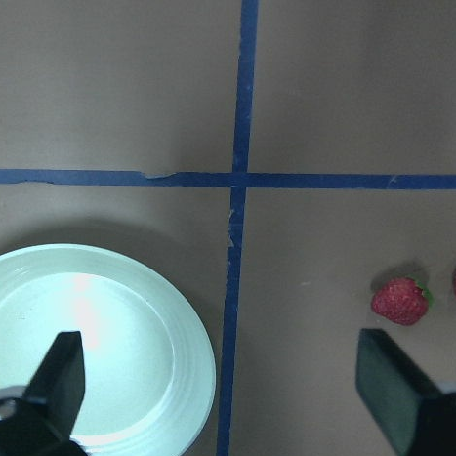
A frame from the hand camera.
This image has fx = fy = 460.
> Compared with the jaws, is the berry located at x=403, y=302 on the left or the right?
right
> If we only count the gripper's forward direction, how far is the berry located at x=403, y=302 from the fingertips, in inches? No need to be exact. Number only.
5
